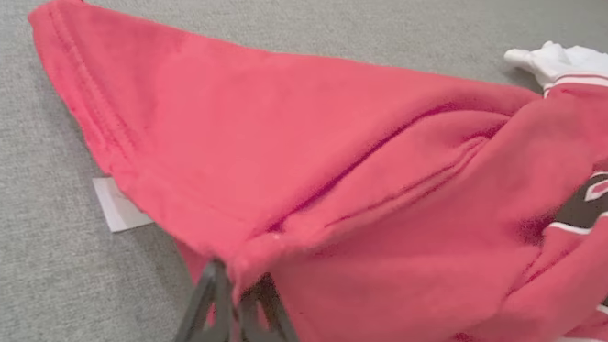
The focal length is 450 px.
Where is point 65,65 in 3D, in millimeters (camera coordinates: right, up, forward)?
(-107, 49, 197)

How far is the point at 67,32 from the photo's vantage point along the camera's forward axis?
203 mm

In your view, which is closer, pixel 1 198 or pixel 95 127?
pixel 1 198

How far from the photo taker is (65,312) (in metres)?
0.141

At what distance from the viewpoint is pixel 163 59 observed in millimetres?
222

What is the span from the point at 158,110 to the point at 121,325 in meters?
0.098

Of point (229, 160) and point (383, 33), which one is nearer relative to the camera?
point (229, 160)

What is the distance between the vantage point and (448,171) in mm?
167

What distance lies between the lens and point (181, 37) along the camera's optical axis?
234 millimetres

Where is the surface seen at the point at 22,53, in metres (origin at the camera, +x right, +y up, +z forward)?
(-0.138, 0.059, 0.212)

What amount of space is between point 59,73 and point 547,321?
215 millimetres

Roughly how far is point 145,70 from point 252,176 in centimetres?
8.8

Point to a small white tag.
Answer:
(118,204)

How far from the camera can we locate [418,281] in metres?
0.149

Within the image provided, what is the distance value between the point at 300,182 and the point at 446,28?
0.846 feet

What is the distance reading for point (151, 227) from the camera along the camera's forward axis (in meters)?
0.173

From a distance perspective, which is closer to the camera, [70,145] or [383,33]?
[70,145]

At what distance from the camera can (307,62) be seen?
0.231m
